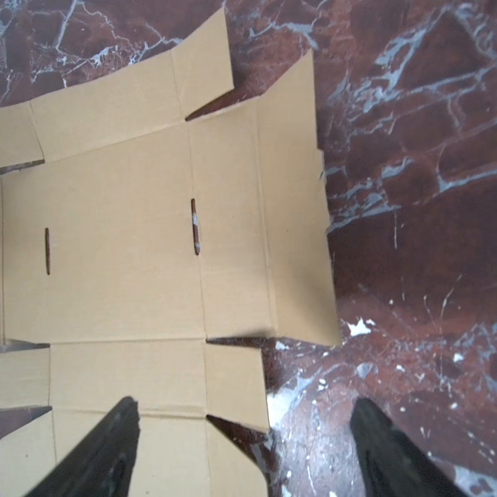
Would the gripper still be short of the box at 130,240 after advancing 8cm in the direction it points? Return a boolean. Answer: True
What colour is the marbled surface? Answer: Dark reddish brown with pale grey veins
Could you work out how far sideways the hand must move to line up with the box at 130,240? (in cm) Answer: 9cm to the left.
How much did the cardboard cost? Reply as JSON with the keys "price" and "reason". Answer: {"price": null, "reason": "The photo doesn't show what it cost."}
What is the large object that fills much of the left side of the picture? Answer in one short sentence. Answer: It is an unfolded cardboard box lying flat.
